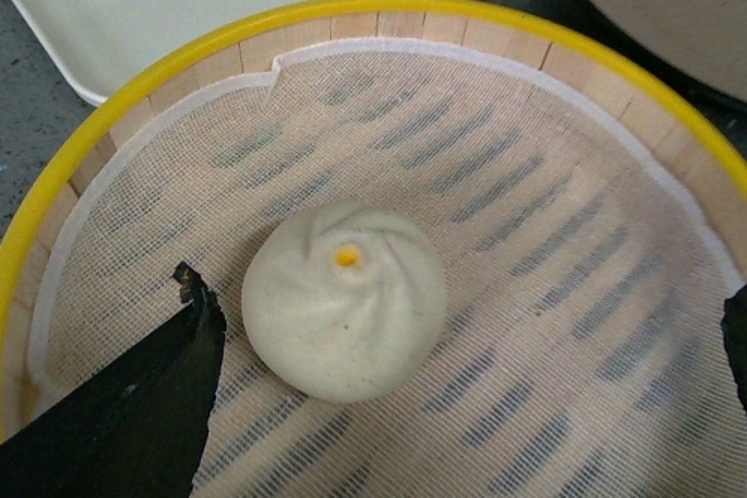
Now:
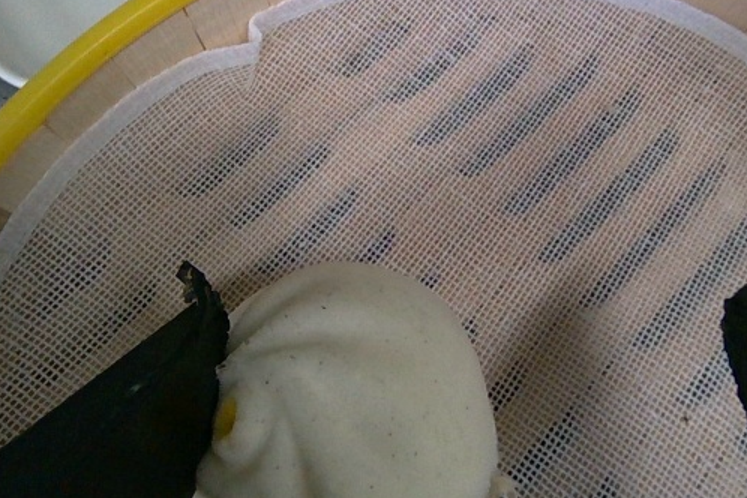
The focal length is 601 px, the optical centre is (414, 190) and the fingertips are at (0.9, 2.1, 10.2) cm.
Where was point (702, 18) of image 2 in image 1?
[555, 83]
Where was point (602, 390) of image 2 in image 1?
[487, 296]
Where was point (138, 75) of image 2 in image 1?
[203, 81]
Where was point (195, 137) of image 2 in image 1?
[227, 130]
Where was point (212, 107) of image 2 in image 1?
[240, 113]
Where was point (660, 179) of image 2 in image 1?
[530, 179]
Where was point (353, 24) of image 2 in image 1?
[337, 72]
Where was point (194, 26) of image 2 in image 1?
[241, 56]
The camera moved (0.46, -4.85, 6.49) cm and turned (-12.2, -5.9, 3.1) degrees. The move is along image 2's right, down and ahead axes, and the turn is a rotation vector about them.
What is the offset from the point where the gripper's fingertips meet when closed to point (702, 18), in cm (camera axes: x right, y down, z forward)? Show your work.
Match in image 1: (555, 83)
Lens distortion: small
With the camera's turn undone = (555, 83) rotated by (12.2, 5.9, -3.1) degrees = (624, -72)
Parallax in y = -72 - 18 = -90 px
Pixels from centre = -72 - 190 = -262 px
Depth = (focal length · move down - pixels from centre · move ahead) / parallax = (601 · (-4.85) - (-262) · 6.49) / (-90) = (-2914.85 - (-1700.38)) / (-90) = -1214.47 / (-90) = 13.5 cm
Right of the camera = (x - centre x) · depth / focal length = (702 - 414) · 13.5 / 601 = 6.5 cm
Down from the camera = (y - centre y) · depth / focal length = (18 - 190) · 13.5 / 601 = -3.9 cm
Offset = (right, down, depth) - fingertips = (6.5, -3.9, 13.5) - (0.9, 2.1, 10.2) = (5.6, -6.0, 3.3) cm
If I closed now, would that point be between the fingertips? no
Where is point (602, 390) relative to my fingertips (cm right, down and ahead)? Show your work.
Match in image 1: (487, 296)
Lens distortion: small
With the camera's turn undone = (487, 296) rotated by (12.2, 5.9, -3.1) degrees = (552, 162)
Parallax in y = 162 - 390 = -228 px
Pixels from centre = 162 - 190 = -28 px
Depth = (focal length · move down - pixels from centre · move ahead) / parallax = (601 · (-4.85) - (-28) · 6.49) / (-228) = (-2914.85 - (-181.72)) / (-228) = -2733.13 / (-228) = 12.0 cm
Right of the camera = (x - centre x) · depth / focal length = (602 - 414) · 12.0 / 601 = 3.8 cm
Down from the camera = (y - centre y) · depth / focal length = (390 - 190) · 12.0 / 601 = 4.0 cm
Offset = (right, down, depth) - fingertips = (3.8, 4.0, 12.0) - (0.9, 2.1, 10.2) = (2.9, 1.9, 1.8) cm
If I closed now, would that point be between the fingertips? no
